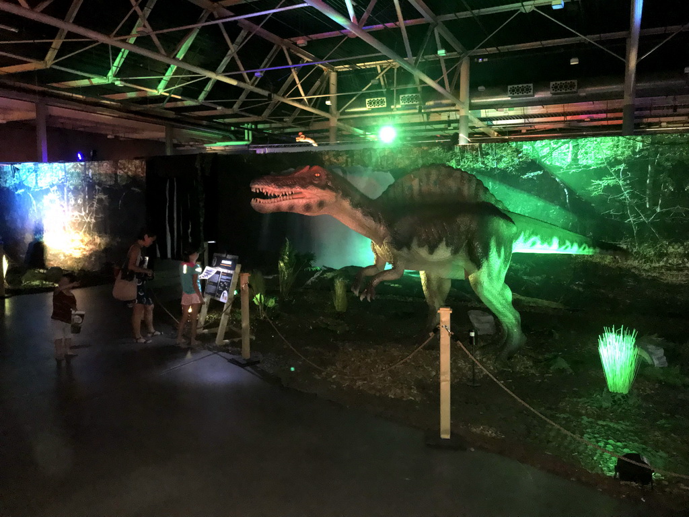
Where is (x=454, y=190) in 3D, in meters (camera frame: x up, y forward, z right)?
(0.80, 5.36, 1.29)

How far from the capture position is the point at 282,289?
8133 millimetres

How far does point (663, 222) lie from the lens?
19.0ft

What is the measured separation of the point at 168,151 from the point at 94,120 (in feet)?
7.62

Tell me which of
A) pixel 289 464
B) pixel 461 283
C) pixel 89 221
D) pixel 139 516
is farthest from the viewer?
pixel 89 221

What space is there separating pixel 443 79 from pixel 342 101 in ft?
10.3

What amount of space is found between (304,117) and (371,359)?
1149 centimetres

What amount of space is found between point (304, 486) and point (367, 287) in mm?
2315

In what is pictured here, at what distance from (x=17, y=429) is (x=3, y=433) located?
0.32 feet

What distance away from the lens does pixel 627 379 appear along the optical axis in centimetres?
436

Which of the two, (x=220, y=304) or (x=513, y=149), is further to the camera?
(x=220, y=304)

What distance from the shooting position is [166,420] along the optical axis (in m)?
3.84

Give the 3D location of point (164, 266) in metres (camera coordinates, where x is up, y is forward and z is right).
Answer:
(-0.21, 11.46, -4.52)

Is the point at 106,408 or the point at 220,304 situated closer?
the point at 106,408

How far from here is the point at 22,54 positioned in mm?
8711

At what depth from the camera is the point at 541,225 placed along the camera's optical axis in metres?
5.50

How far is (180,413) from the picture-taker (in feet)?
13.0

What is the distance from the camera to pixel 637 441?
11.6ft

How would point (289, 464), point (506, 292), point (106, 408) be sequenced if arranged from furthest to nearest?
point (506, 292) > point (106, 408) > point (289, 464)

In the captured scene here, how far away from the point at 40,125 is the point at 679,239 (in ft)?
42.3

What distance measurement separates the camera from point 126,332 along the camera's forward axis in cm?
657

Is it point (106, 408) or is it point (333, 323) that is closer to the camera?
point (106, 408)

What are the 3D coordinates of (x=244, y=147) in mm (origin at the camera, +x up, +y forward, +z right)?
(3860, 15922, -3485)
